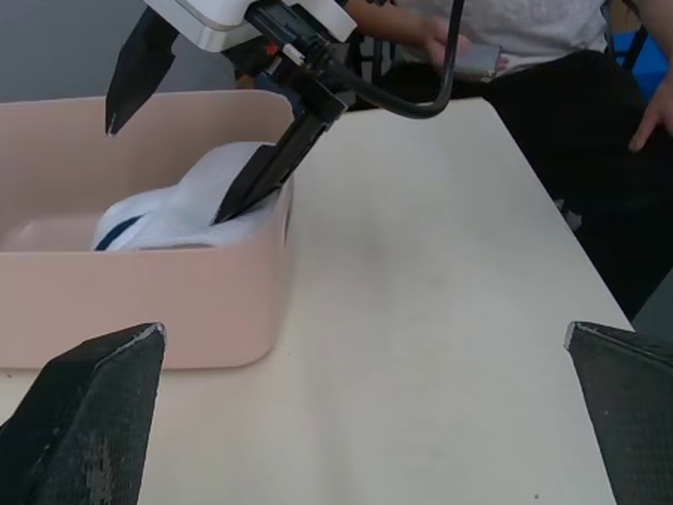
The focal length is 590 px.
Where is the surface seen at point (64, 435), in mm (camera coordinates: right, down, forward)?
(-29, 19, 61)

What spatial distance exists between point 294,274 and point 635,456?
0.321 meters

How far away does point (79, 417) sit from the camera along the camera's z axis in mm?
64

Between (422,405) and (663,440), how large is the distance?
23.8 cm

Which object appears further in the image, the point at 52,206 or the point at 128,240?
the point at 52,206

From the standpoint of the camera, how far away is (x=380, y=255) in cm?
40.5

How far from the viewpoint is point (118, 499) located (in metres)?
0.075

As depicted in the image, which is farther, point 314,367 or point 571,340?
point 314,367

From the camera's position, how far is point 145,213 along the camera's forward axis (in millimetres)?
320

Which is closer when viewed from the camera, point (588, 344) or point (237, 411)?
point (588, 344)

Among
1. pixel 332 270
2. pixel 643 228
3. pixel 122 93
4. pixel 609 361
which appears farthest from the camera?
pixel 643 228

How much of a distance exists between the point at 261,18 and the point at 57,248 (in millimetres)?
301

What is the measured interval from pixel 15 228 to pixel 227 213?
0.224 metres

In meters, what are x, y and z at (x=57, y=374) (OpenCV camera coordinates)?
(-0.035, 0.015, 0.071)

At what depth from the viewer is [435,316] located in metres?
0.356

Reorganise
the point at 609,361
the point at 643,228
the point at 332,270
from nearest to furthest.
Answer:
1. the point at 609,361
2. the point at 332,270
3. the point at 643,228

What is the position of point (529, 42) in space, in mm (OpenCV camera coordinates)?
(297, -322, 933)

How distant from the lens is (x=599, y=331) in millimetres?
92

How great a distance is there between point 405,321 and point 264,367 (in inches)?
3.50

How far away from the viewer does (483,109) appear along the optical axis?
0.570 m

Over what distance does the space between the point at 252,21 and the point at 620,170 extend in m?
0.806

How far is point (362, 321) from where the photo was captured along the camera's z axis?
14.11 inches

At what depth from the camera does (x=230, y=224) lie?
29.0 centimetres
